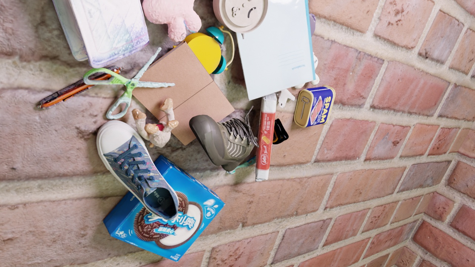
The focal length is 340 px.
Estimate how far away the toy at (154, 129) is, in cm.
68.8
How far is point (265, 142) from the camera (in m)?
0.860
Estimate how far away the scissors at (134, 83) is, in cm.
62.0
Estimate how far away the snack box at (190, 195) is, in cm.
81.7
